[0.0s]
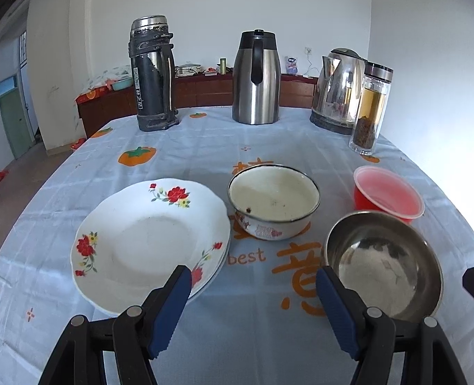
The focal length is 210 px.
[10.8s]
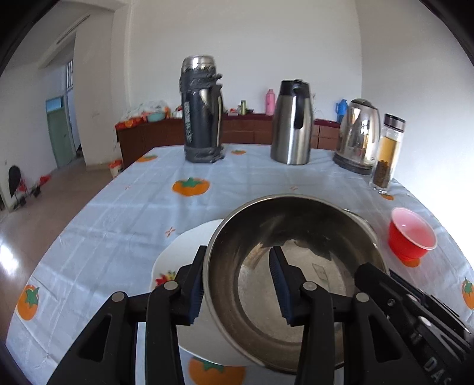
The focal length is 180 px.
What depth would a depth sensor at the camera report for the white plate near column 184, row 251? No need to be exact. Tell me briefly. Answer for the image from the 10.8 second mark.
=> Close to 202 millimetres.
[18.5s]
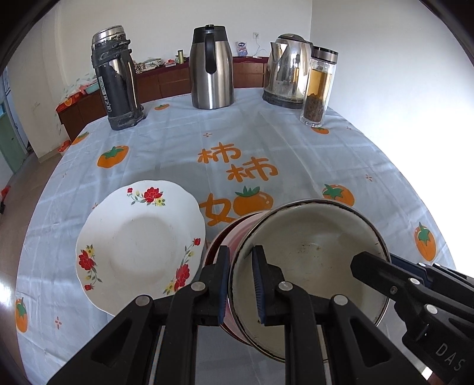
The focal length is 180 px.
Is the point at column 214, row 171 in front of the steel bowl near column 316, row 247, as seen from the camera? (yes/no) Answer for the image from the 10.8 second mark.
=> no
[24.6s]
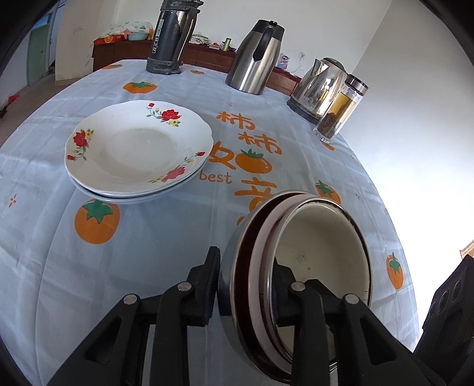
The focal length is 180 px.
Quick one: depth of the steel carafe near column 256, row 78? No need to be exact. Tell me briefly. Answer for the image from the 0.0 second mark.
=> Close to 447 millimetres.
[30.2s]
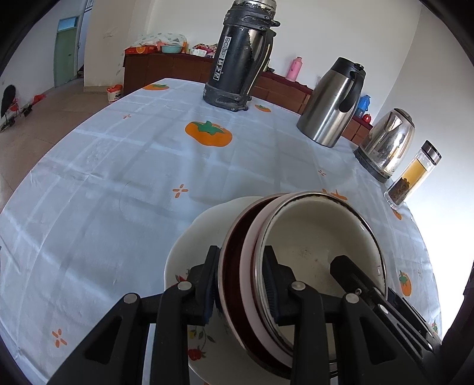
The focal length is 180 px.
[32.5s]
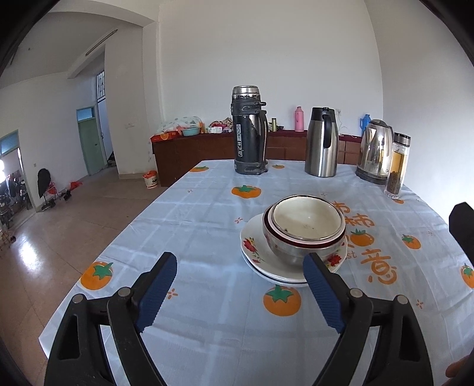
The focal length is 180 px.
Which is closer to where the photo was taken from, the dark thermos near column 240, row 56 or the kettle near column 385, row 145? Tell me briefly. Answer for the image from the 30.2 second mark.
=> The dark thermos.
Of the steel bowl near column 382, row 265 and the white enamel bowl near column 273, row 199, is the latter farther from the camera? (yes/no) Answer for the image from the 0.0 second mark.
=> yes
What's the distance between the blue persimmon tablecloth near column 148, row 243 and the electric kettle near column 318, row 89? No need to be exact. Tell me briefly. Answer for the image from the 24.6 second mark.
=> About 634 millimetres, straight-line.
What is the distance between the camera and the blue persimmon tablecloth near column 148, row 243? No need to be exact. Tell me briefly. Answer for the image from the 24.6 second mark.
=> It's roughly 149 millimetres from the lens.
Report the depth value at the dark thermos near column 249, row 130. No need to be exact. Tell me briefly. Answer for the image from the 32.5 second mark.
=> Looks like 606 millimetres.
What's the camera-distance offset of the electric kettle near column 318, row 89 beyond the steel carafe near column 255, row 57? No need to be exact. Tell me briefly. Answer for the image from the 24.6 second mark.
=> Just about 96 millimetres.
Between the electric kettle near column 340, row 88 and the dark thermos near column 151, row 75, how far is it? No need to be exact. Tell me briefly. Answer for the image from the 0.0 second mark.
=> It comes to 500 millimetres.
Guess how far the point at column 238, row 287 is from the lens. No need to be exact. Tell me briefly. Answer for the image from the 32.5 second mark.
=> I'd say 253 millimetres.
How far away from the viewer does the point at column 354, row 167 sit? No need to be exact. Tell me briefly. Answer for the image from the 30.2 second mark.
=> Around 432 millimetres.
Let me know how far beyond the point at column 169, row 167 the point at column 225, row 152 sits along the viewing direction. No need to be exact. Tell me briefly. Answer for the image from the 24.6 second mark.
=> About 81 millimetres further away.
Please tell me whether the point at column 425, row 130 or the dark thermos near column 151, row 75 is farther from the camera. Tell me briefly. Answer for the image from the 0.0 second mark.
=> The point at column 425, row 130 is farther.
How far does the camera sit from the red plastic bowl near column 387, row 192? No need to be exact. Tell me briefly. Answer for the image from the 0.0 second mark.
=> Its depth is about 269 millimetres.
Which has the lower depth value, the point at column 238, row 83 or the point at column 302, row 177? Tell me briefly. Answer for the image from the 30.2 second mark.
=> Looks like the point at column 302, row 177.
